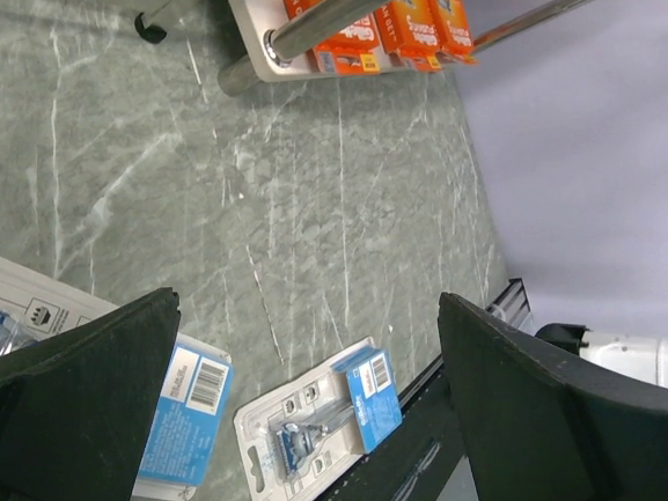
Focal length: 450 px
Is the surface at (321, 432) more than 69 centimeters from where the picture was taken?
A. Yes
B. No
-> B
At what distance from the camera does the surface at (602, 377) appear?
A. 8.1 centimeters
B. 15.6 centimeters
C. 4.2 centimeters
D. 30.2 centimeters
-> A
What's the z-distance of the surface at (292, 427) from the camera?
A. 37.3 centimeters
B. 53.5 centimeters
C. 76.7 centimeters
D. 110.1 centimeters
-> A
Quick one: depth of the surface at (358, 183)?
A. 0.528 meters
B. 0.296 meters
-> A
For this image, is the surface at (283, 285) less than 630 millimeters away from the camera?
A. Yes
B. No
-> A
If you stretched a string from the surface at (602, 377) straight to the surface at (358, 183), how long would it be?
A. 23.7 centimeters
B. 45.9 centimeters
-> B
